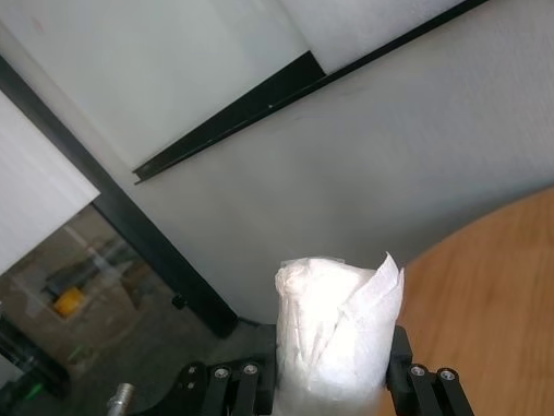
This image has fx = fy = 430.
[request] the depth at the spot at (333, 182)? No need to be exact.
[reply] 0.89 m
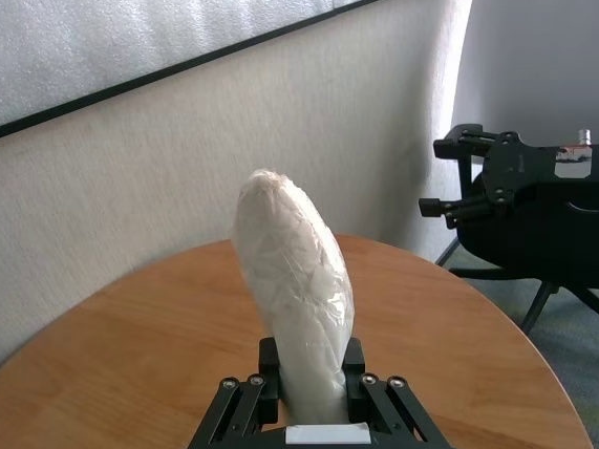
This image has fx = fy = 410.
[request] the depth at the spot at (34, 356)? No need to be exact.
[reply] 0.48 m
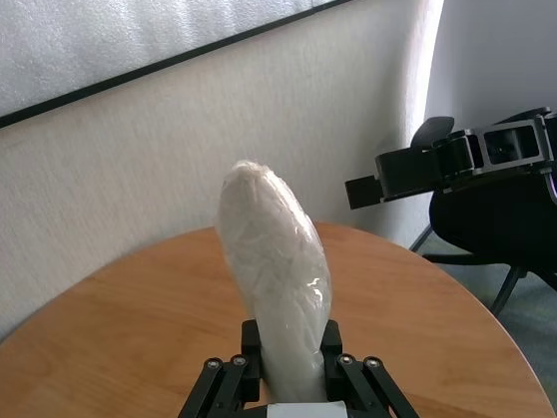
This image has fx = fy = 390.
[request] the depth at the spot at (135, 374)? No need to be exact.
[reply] 0.40 m
